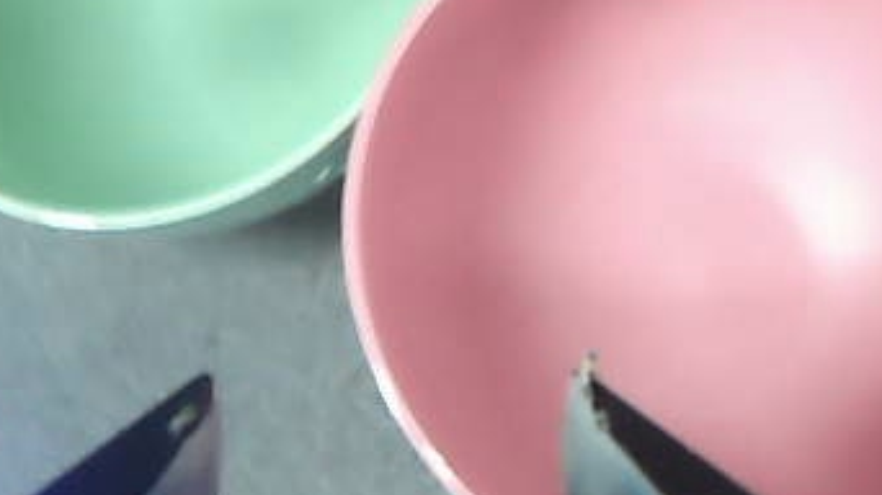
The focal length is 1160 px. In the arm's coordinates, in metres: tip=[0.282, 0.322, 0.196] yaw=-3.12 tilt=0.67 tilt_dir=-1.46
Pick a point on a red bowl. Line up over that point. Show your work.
Red bowl: at (762, 212)
Where the gripper would land: (422, 451)
Offset right in the picture ≈ 0.083 m
Offset up in the picture ≈ 0.063 m
Picture right, in the arm's axes = (cos(yaw), sin(yaw)) = (cos(-3.12), sin(-3.12)) = (-1.000, -0.022)
Picture up, in the arm's axes = (-sin(yaw), cos(yaw)) = (0.022, -1.000)
Move = offset right × picture right + offset up × picture up = 0.083 × (-1.000, -0.022) + 0.063 × (0.022, -1.000) = (-0.082, -0.065) m
Goal = tip + move = (0.282, 0.322) + (-0.082, -0.065) = (0.200, 0.257) m
Length of the move = √((-0.082)² + (-0.065)²) = 0.105 m
Lined up before the move (within 0.02 m)? 0.105 ≥ 0.02, so no
